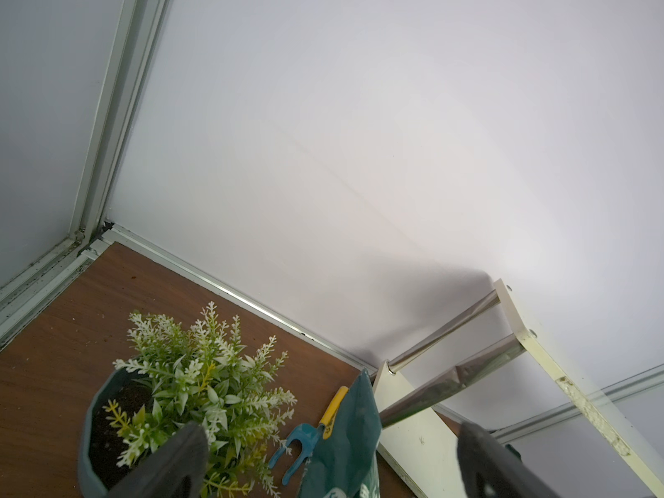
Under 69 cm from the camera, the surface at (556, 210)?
yes
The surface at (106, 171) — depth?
39.0 cm
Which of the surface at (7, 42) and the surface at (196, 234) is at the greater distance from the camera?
the surface at (196, 234)
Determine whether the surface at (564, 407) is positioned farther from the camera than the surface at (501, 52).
yes
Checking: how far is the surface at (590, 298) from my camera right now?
53.9 cm
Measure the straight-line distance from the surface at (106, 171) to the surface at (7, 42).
20.4 cm
